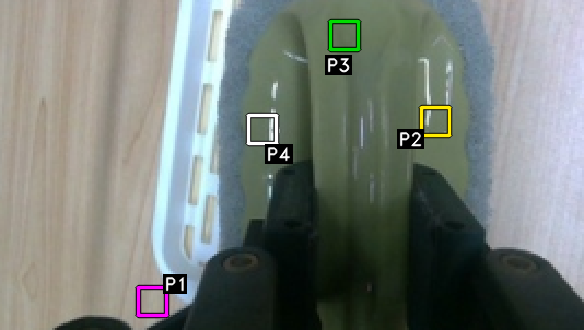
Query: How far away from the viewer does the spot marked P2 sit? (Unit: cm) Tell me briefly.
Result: Estimated at 10.2 cm.
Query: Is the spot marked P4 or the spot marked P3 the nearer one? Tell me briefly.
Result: The spot marked P3.
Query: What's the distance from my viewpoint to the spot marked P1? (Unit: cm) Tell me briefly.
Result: Roughly 21.7 cm.
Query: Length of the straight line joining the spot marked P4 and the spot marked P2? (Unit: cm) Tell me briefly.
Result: approx 4.6 cm
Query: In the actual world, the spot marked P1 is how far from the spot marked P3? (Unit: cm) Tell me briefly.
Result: 18.0 cm
